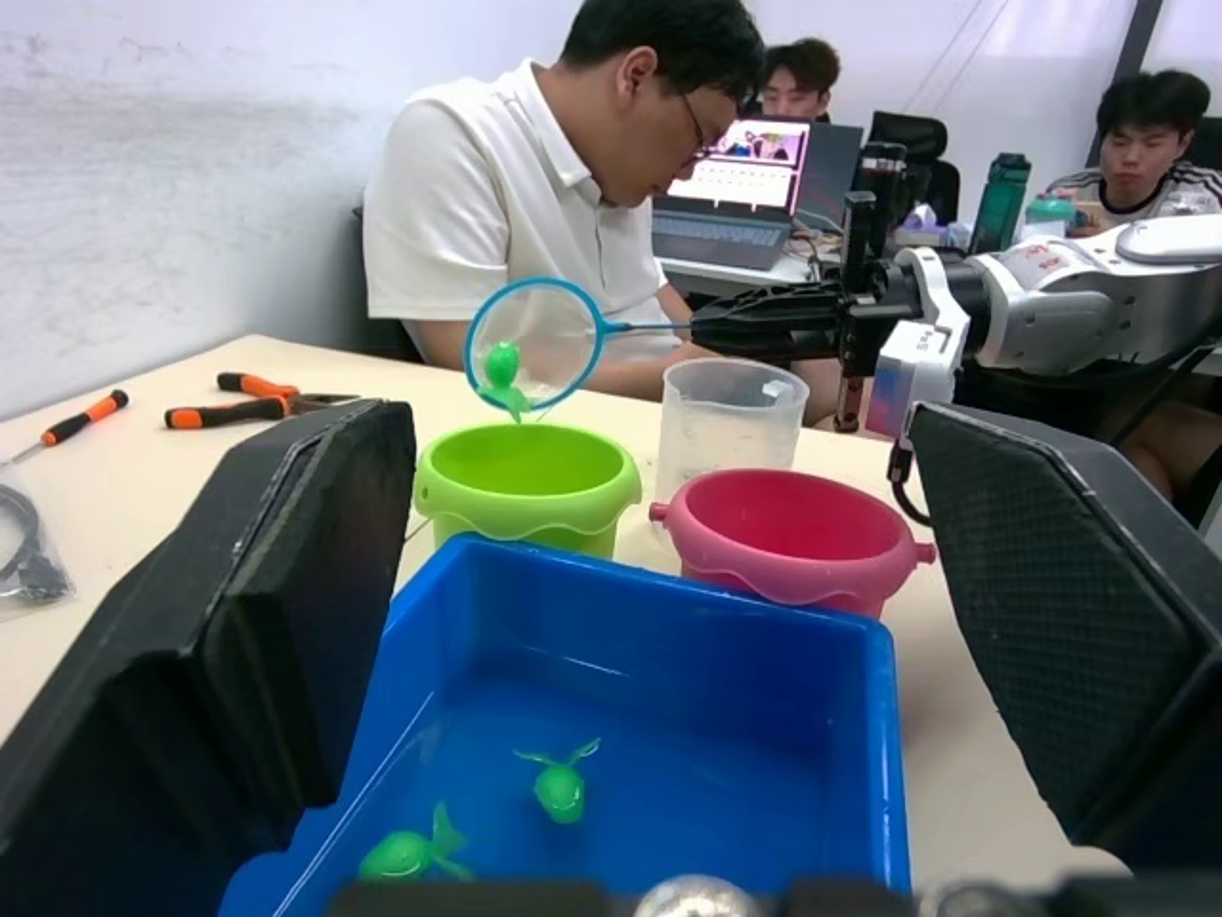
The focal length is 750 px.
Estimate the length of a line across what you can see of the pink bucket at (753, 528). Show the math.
Physical size ≈ 12.3 cm
Endpoints: (655, 504), (913, 568)
Apparent size = √((913 − 655)² + (568 − 504)²) = 266 px
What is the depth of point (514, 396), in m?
0.469
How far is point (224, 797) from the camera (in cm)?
6.2
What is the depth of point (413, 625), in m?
0.293
